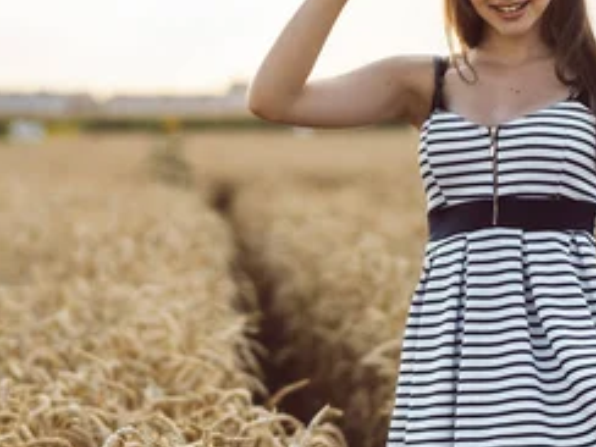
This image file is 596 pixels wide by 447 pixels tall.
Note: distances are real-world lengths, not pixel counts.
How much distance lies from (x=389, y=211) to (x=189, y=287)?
19.9 feet

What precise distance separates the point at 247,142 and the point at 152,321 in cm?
3869

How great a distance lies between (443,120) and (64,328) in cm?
277

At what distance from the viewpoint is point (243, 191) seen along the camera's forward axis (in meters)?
20.0

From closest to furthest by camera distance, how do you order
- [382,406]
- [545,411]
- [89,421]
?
[545,411] → [89,421] → [382,406]

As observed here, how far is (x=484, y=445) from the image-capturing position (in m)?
3.02

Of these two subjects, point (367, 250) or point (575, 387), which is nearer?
point (575, 387)

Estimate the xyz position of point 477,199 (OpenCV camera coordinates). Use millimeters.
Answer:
(434, -59, 3266)

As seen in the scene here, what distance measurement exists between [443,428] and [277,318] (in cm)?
679

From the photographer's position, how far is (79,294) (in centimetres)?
668

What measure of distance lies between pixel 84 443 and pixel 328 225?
6.87 meters

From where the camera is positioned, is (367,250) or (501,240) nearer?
(501,240)

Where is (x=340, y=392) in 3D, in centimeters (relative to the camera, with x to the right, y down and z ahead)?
(21, 85, 682)

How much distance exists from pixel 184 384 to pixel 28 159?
26580 mm

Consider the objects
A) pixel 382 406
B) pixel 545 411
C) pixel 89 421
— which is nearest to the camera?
pixel 545 411

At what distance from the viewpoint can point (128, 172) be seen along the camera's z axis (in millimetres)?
22250

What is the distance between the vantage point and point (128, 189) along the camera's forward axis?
656 inches

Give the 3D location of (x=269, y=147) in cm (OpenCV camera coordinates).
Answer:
(-77, -207, 3652)

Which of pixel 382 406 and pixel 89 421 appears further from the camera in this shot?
pixel 382 406

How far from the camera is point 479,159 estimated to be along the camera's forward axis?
3.25 metres

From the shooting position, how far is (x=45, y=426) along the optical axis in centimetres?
396

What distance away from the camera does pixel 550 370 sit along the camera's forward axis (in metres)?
3.11

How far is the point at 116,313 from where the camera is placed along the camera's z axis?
6.19m
